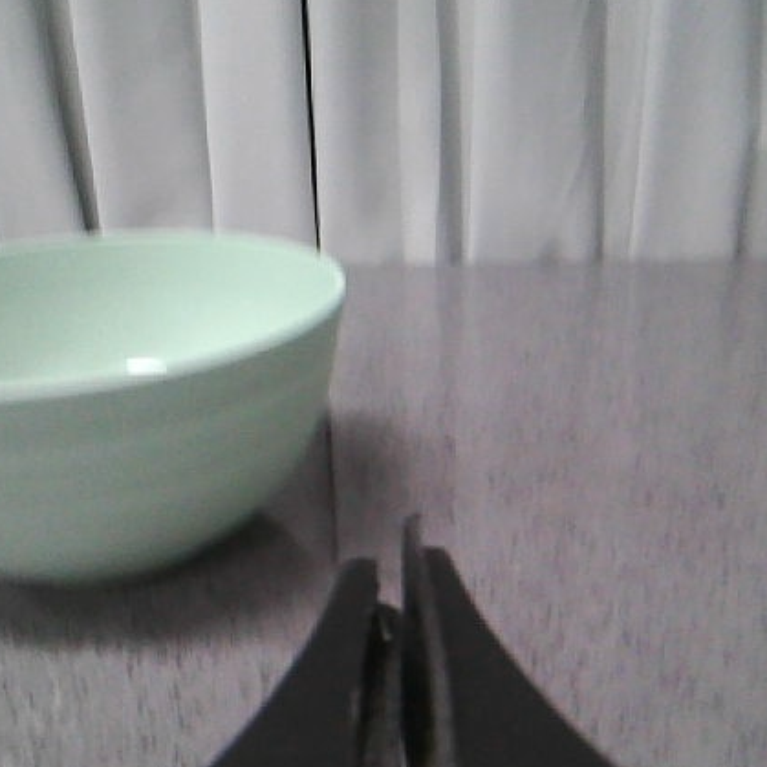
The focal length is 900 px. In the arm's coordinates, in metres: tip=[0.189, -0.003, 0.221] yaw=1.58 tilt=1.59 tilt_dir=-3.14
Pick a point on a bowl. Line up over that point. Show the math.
Bowl: at (66, 409)
Where the gripper would land: below the image
Error right in the image ≈ -0.093 m
Error up in the image ≈ 0.136 m
Image right, in the arm's axes = (cos(yaw), sin(yaw)) = (cos(1.58), sin(1.58)) = (-0.009, 1.000)
Image up, in the arm's axes = (-sin(yaw), cos(yaw)) = (-1.000, -0.009)
Move = error right * image right + error up * image up = -0.093 * (-0.009, 1.000) + 0.136 * (-1.000, -0.009) = (-0.135, -0.094) m
Goal = tip + move = (0.189, -0.003) + (-0.135, -0.094) = (0.054, -0.097) m
Distance to move = sqrt((-0.135)^2 + (-0.094)^2) = 0.165 m
Lined up before moving (within 0.02 m)? 0.165 >= 0.02, so no
